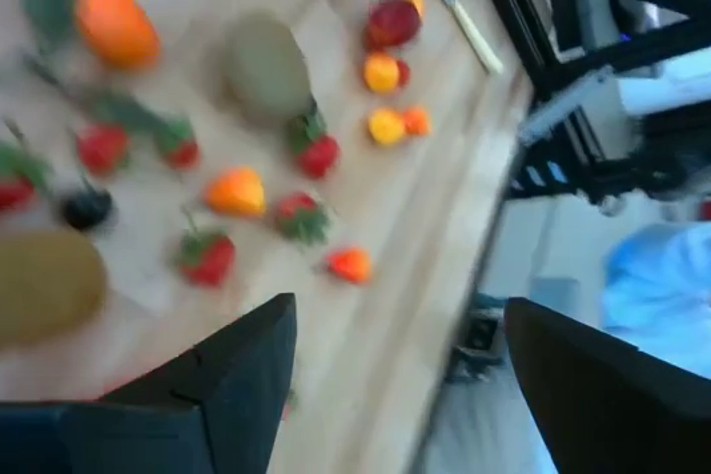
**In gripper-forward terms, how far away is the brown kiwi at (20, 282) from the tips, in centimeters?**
Approx. 5.5 centimeters

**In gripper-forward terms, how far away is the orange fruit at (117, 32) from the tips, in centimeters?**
Approx. 13.5 centimeters

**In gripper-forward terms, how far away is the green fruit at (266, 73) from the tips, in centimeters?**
Approx. 19.4 centimeters

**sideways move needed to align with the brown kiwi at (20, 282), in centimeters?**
Left 14.5 centimeters

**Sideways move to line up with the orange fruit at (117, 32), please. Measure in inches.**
Left 5.2 inches

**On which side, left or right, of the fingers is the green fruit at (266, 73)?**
Left

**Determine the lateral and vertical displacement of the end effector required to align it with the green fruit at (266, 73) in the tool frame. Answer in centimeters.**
Left 7.2 centimeters, then up 6.0 centimeters

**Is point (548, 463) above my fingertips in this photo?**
No

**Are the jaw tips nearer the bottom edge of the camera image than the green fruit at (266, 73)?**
Yes

